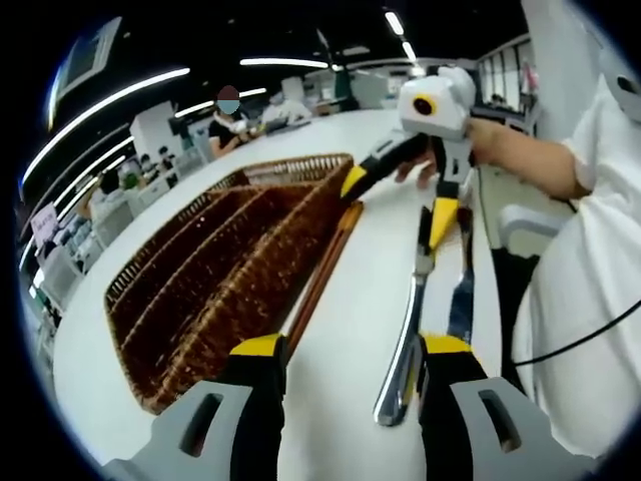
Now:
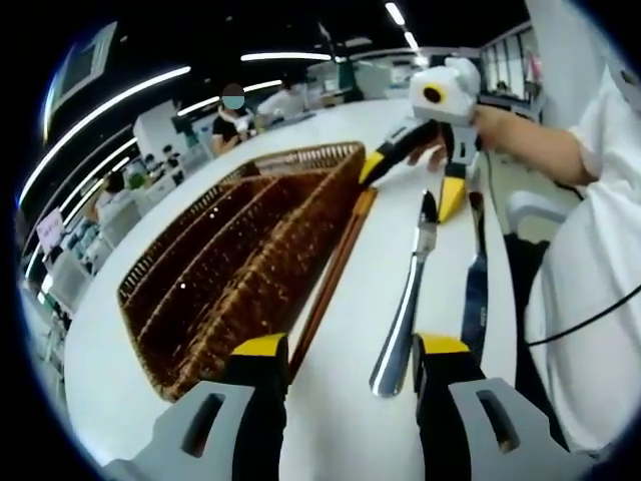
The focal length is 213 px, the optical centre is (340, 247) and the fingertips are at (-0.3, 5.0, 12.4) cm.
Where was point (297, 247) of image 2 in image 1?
[279, 263]
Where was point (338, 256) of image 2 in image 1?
[320, 272]
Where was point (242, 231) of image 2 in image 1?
[226, 244]
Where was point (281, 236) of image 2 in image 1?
[261, 253]
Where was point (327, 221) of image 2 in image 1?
[310, 237]
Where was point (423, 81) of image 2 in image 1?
[413, 91]
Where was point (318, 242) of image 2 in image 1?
[301, 258]
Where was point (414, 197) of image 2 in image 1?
[401, 216]
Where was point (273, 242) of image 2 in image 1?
[253, 258]
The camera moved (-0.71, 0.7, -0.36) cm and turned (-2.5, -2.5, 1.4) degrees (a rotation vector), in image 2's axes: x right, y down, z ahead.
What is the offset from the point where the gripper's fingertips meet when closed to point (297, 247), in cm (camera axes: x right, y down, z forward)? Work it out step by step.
In image 1: (279, 263)
Lens distortion: small
Corrected for the turn = (279, 263) rotated by (2.5, 2.5, -1.4) degrees = (289, 255)
Parallax in x = 289 - 297 = -8 px, too small to triangulate
Depth by eye ≈ 16.2 cm
Right of the camera = (x - centre x) * depth / focal length = (297 - 340) * 16.2 / 213 = -3.3 cm
Down from the camera = (y - centre y) * depth / focal length = (247 - 247) * 16.2 / 213 = 0.0 cm
Offset = (right, down, depth) - fingertips = (-3.3, 0.0, 16.2) - (-0.3, 5.0, 12.4) = (-3.0, -5.0, 3.8) cm
If I closed now, would that point be between the fingertips? no
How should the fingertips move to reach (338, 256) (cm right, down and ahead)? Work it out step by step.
In image 1: (320, 272)
Lens distortion: small
Corrected for the turn = (320, 272) rotated by (2.5, 2.5, -1.4) degrees = (330, 263)
Parallax in x = 330 - 338 = -8 px, too small to triangulate
Depth by eye ≈ 18.4 cm
Right of the camera = (x - centre x) * depth / focal length = (338 - 340) * 18.4 / 213 = -0.2 cm
Down from the camera = (y - centre y) * depth / focal length = (256 - 247) * 18.4 / 213 = 0.8 cm
Offset = (right, down, depth) - fingertips = (-0.2, 0.8, 18.4) - (-0.3, 5.0, 12.4) = (0.1, -4.2, 6.0) cm
If I closed now, would that point be between the fingertips? no
